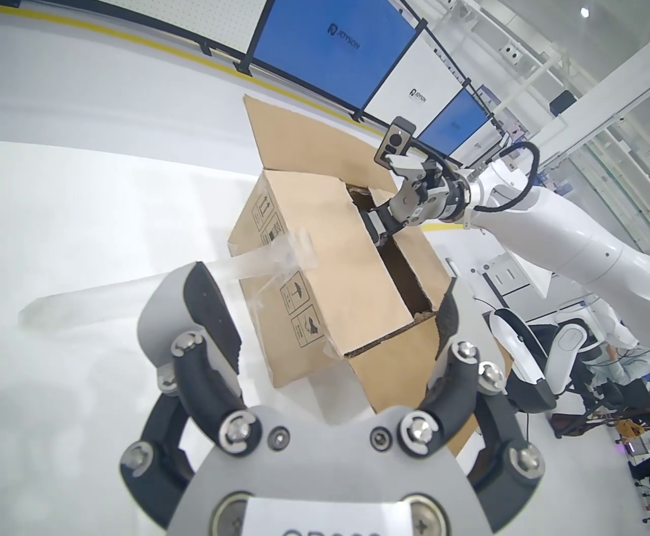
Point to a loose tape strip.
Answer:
[269, 260]

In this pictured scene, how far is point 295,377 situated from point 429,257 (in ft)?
0.95

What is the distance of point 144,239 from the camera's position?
32.6cm

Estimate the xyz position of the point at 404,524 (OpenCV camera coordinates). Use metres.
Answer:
(0.014, 0.049, 0.043)

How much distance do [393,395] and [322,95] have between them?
3.00 meters

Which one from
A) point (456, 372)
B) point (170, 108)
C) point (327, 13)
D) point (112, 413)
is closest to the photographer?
point (456, 372)

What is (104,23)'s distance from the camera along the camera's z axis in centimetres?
136.9

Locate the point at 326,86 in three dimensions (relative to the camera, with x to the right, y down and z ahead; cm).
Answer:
(-4.9, -186.7, 242.2)

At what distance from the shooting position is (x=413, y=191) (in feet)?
1.00

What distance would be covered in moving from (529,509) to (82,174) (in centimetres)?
249.2

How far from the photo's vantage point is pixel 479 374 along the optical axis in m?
0.08

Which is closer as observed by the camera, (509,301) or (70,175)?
(70,175)

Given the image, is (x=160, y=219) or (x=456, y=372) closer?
(x=456, y=372)

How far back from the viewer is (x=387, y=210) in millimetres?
352

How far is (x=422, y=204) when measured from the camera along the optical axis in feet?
1.02

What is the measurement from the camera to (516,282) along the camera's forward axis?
2.56 m

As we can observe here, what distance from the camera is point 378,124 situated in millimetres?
3170

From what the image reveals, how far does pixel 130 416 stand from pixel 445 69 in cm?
390.9
